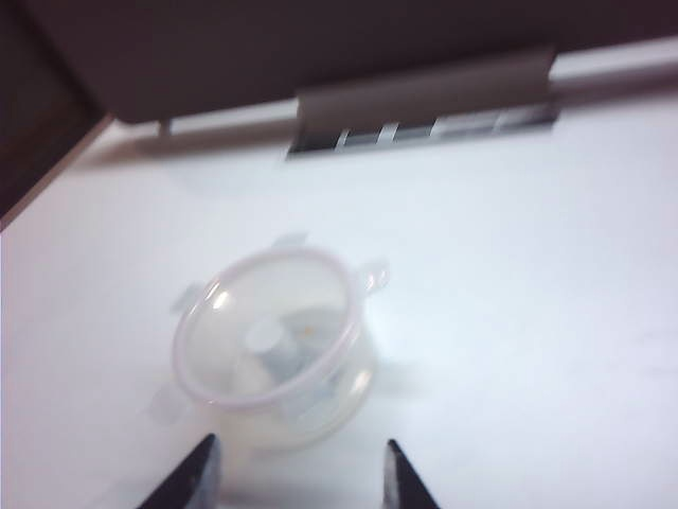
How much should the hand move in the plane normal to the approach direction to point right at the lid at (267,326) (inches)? 2.3 inches to the left, then 6.9 inches down
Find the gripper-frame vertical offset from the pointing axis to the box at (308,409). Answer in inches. 9.4 inches down
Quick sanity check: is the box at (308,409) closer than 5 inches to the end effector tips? no
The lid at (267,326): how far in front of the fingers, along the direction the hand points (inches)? 9.5 inches
